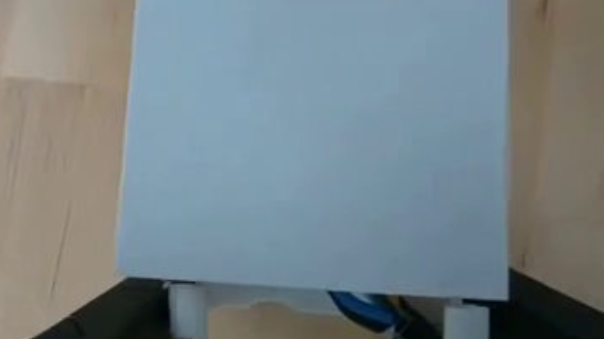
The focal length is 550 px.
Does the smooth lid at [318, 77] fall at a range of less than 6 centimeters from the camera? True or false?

False.

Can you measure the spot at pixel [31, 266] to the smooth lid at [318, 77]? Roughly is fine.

9 centimeters.

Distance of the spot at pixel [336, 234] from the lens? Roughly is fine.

8 centimeters.

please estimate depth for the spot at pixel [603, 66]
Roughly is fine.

11 centimeters.

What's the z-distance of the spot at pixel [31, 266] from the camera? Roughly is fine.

13 centimeters.

